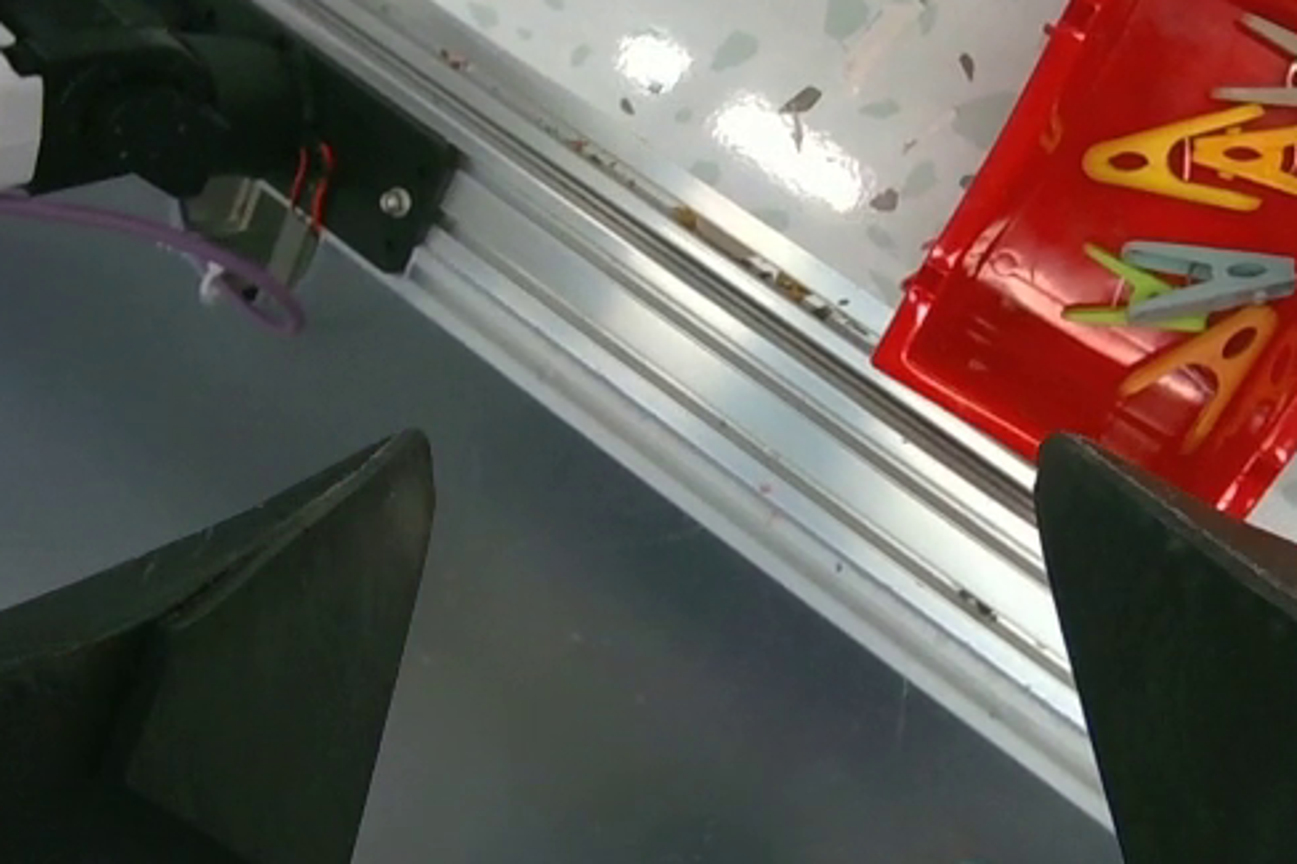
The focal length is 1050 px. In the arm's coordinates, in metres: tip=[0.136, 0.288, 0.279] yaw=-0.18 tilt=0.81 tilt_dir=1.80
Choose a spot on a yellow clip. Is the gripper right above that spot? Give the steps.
Yellow clip: at (1255, 155)
Where the gripper would land: (1008, 285)
Offset right in the image ≈ 0.079 m
Offset up in the image ≈ 0.047 m
Image right, in the arm's axes = (cos(yaw), sin(yaw)) = (cos(-0.18), sin(-0.18)) = (0.984, -0.179)
Image up, in the arm's axes = (-sin(yaw), cos(yaw)) = (0.179, 0.984)
Move = offset right × image right + offset up × image up = 0.079 × (0.984, -0.179) + 0.047 × (0.179, 0.984) = (0.086, 0.032) m
New position = tip + move = (0.136, 0.288) + (0.086, 0.032) = (0.222, 0.320) m
Length of the move = √(0.086² + 0.032²) = 0.092 m
Lined up (within 0.02 m)? 0.092 ≥ 0.02, so no
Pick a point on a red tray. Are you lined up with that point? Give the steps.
Red tray: at (1149, 38)
Where the gripper would land: (1008, 285)
Offset right in the image ≈ 0.044 m
Offset up in the image ≈ 0.086 m
Image right, in the arm's axes = (cos(yaw), sin(yaw)) = (cos(-0.18), sin(-0.18)) = (0.984, -0.179)
Image up, in the arm's axes = (-sin(yaw), cos(yaw)) = (0.179, 0.984)
Move = offset right × image right + offset up × image up = 0.044 × (0.984, -0.179) + 0.086 × (0.179, 0.984) = (0.059, 0.077) m
New position = tip + move = (0.136, 0.288) + (0.059, 0.077) = (0.195, 0.365) m
Length of the move = √(0.059² + 0.077²) = 0.097 m
Lined up (within 0.02 m)? 0.097 ≥ 0.02, so no
